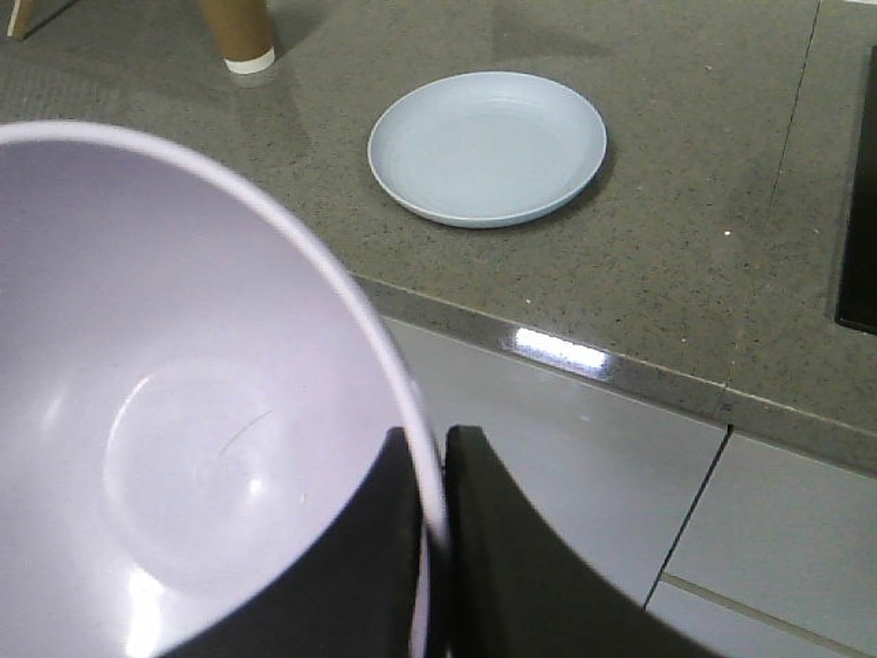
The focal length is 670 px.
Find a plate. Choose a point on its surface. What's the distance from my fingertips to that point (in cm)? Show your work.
Where the fingertips would meet: pixel (435, 474), depth ≈ 12.0 cm
Plate: pixel (485, 150), depth ≈ 65.8 cm
Forward = object depth - fingertip depth = 65.8 - 12.0 = 53.8 cm
Right of the fingertips ≈ 5.0 cm
Down from the fingertips ≈ -18.3 cm
Straight-line distance = √(forward² + right² + down²) = √(53.8² + 5.0² + (-18.3)²) = 57.0 cm
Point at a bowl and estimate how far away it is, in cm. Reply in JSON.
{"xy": [206, 387], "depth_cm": 16.0}
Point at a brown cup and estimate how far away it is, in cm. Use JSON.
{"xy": [241, 28], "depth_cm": 75.4}
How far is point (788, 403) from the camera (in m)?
0.46
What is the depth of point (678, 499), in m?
0.62
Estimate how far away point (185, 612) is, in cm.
15.5
